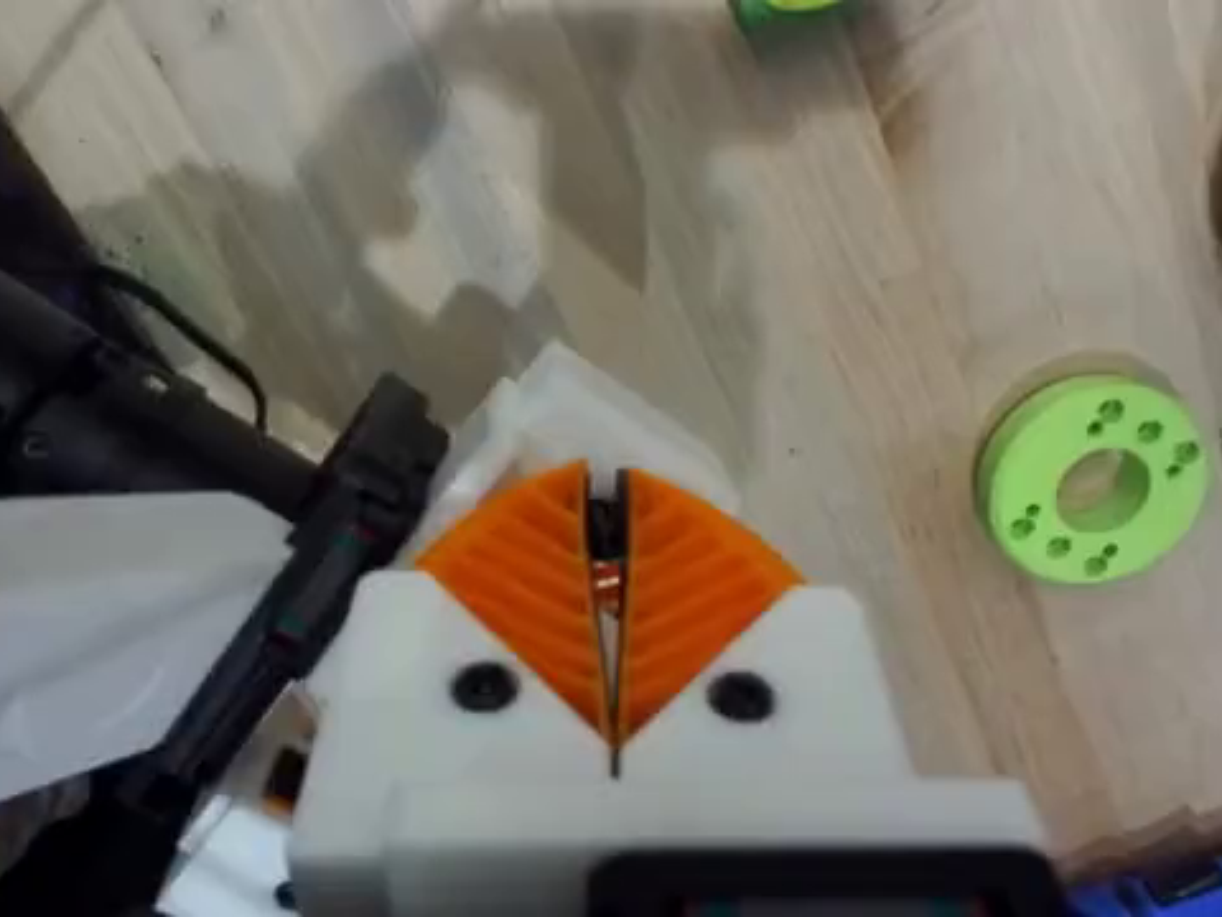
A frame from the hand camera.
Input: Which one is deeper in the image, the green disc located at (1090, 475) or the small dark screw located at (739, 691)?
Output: The green disc.
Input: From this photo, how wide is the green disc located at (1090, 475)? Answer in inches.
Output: 3 in.
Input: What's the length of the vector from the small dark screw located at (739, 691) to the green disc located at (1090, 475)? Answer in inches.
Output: 13 in.
